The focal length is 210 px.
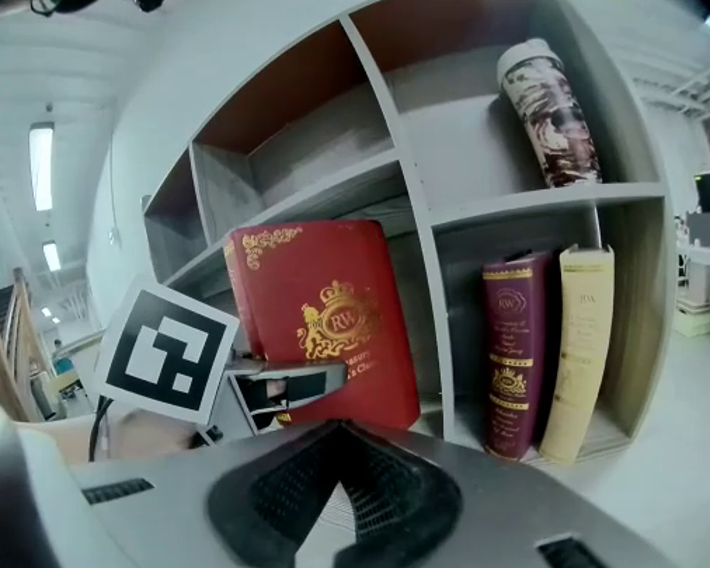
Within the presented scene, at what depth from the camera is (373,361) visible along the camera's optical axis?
21.6 centimetres

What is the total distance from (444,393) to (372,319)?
110 millimetres

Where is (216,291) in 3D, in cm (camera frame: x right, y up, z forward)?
(-36.3, -1.0, 49.8)

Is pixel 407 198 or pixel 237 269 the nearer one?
pixel 237 269

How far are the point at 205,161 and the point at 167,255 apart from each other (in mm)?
308

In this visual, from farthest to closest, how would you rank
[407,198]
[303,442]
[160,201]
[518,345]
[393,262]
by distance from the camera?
[160,201], [393,262], [407,198], [518,345], [303,442]

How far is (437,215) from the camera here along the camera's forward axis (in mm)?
173

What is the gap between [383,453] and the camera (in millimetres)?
65

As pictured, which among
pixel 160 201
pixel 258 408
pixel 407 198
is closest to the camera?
pixel 258 408

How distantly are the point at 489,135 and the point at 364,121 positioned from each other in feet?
0.606

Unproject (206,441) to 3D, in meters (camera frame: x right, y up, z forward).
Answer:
(-0.082, -0.084, 0.082)

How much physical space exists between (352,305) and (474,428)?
24.2 centimetres

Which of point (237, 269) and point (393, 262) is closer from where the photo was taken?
point (237, 269)

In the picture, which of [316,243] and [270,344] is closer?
[270,344]

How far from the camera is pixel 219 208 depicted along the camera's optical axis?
32.0 cm

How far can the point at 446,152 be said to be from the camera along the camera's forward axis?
267mm

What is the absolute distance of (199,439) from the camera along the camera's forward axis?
0.085 metres

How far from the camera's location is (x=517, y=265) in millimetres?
147

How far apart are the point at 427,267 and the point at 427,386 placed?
0.253 meters

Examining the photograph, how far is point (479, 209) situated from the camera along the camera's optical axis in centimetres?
15.8

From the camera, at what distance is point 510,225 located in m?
0.252

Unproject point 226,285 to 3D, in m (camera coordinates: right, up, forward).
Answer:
(-0.317, 0.003, 0.478)

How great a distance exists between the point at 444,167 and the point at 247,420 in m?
0.353
